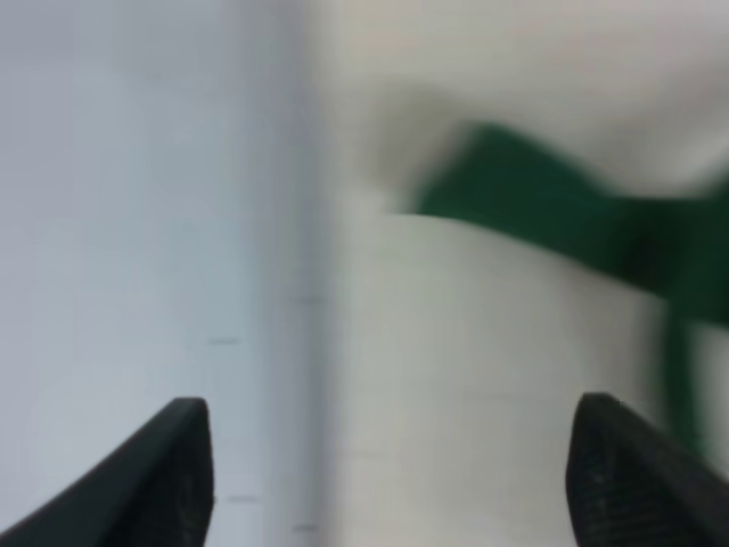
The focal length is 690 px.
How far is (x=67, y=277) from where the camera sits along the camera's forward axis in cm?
23.6

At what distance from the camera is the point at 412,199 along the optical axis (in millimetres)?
218

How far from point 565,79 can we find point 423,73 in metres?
0.042

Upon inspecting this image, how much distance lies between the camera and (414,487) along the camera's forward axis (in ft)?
0.800

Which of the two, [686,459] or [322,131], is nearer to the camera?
[686,459]

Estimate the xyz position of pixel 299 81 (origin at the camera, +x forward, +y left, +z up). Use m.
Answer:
(0.214, 0.022, 0.061)

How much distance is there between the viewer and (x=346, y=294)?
0.748ft

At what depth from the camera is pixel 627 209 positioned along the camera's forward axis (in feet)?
0.714

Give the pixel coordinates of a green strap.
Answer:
(547, 218)

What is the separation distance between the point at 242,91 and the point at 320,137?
1.10 inches

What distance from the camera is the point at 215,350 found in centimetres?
24.0

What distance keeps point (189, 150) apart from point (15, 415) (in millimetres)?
118

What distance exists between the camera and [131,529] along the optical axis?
88mm

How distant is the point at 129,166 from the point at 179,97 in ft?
0.092

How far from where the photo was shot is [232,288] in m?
0.233

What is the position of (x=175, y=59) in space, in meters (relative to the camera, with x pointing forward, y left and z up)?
(0.214, 0.060, 0.067)

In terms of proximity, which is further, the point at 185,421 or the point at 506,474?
the point at 506,474
